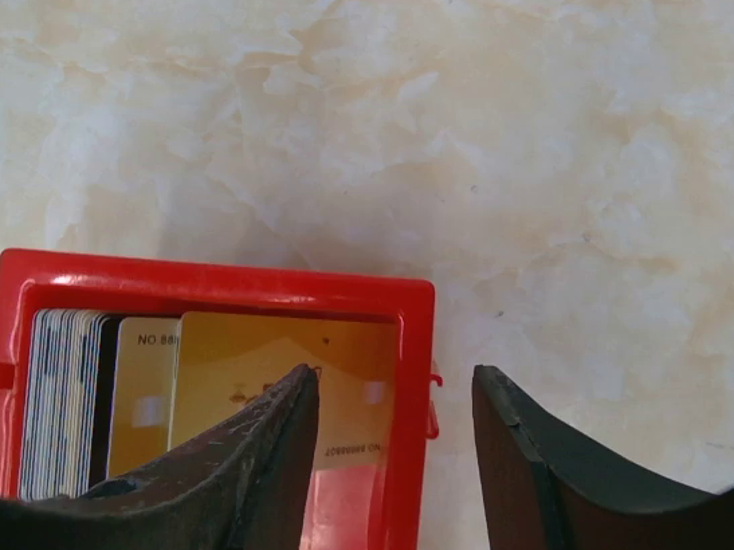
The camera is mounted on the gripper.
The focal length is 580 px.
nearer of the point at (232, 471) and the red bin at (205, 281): The point at (232, 471)
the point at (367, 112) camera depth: 238 millimeters
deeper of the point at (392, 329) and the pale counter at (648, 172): The pale counter at (648, 172)
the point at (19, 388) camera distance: 162 millimeters
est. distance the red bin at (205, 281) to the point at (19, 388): 58 millimeters
